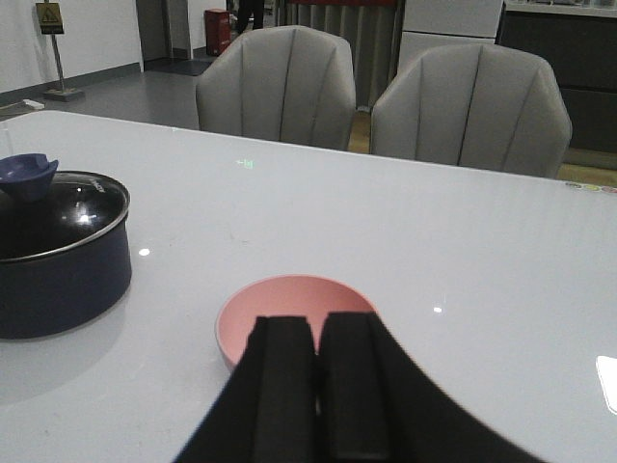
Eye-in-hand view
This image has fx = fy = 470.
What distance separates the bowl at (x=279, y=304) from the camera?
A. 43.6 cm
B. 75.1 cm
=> A.
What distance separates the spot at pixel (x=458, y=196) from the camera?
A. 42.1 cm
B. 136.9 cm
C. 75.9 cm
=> C.
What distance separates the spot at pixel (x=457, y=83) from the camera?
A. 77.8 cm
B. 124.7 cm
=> B.
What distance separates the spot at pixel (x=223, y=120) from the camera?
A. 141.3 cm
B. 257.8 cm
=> A.
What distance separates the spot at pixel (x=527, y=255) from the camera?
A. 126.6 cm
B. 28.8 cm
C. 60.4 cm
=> C.
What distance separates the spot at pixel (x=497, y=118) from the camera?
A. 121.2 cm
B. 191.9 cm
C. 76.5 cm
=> A.
